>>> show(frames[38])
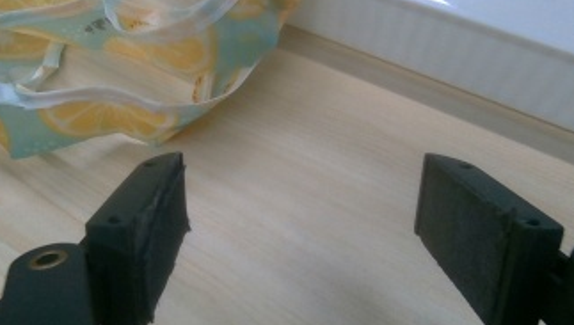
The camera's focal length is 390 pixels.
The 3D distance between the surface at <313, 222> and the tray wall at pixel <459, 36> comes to 10.1 cm.
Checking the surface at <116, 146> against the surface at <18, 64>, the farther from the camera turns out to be the surface at <18, 64>.
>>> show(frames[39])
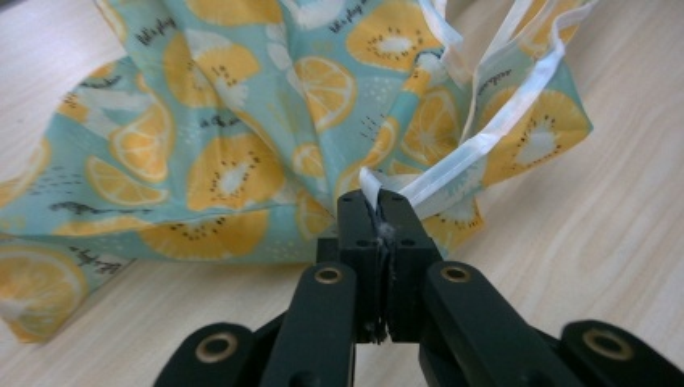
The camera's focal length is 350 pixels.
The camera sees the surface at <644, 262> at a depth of 14.5 cm.
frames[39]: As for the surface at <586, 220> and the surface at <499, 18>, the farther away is the surface at <499, 18>.
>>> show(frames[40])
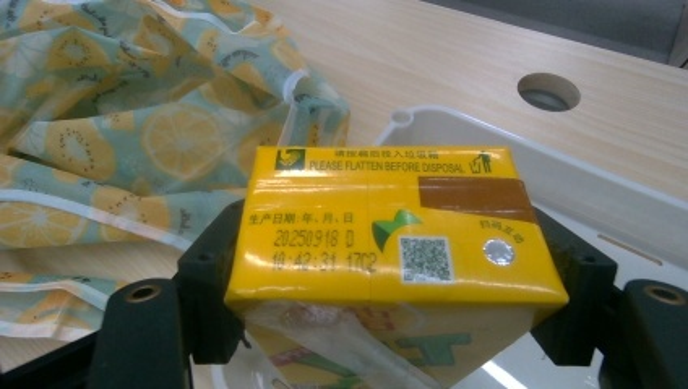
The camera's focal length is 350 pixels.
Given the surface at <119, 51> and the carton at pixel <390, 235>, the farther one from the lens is the surface at <119, 51>.
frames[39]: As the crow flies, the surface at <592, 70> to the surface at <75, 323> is 31.2 cm.
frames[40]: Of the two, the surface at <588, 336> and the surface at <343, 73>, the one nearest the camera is the surface at <588, 336>.
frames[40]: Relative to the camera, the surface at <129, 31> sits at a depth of 25.6 cm.
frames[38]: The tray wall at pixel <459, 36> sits 16.6 cm from the camera.
